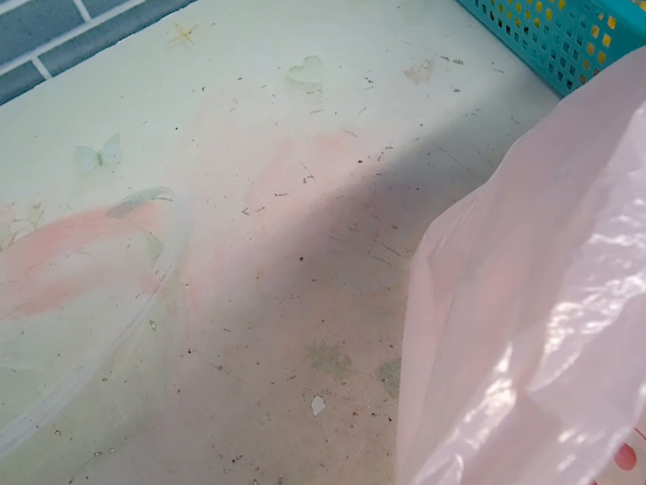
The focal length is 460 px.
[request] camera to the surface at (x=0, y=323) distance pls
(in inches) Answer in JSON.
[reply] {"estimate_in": 14.4}
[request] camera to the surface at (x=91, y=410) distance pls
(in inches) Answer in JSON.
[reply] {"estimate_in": 12.5}
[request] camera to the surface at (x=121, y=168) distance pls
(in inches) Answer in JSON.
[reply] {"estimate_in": 16.7}
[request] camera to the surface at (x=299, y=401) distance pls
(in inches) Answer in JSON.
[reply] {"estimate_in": 11.7}
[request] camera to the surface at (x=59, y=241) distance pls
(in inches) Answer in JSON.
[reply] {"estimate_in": 15.6}
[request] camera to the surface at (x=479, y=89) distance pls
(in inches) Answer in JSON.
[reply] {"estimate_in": 16.2}
